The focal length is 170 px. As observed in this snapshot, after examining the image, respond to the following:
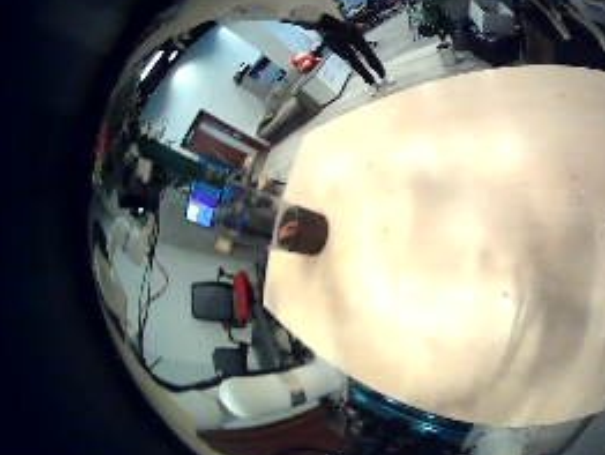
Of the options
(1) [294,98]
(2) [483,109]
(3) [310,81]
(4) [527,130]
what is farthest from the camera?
(1) [294,98]

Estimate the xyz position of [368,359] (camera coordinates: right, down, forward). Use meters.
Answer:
(0.098, 0.270, 0.294)

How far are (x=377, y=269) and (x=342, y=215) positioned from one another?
167 mm

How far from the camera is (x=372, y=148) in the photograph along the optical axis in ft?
1.294

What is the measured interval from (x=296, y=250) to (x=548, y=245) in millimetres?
493

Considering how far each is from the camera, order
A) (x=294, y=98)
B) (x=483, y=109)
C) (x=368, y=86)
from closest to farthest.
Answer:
(x=483, y=109) < (x=368, y=86) < (x=294, y=98)

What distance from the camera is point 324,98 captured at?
7.913 ft

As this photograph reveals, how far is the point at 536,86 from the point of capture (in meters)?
0.040

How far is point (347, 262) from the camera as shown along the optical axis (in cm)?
38.5

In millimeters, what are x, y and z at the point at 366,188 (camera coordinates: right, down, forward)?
(141, -92, 383)

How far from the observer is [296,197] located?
0.676m

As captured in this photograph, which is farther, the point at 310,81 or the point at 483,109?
the point at 310,81

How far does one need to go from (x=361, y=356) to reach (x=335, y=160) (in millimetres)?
524

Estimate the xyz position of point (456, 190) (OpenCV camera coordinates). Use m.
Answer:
(0.239, -0.060, 0.198)

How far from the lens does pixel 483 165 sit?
15.7 cm

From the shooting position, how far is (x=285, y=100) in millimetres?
3354

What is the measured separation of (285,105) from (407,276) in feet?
12.514

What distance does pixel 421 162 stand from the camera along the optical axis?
0.873 feet

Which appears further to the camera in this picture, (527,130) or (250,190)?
(250,190)

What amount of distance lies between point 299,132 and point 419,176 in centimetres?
323.1

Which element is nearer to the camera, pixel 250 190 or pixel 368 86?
pixel 250 190

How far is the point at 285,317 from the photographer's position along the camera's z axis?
0.589 meters

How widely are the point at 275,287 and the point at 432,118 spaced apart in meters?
0.719
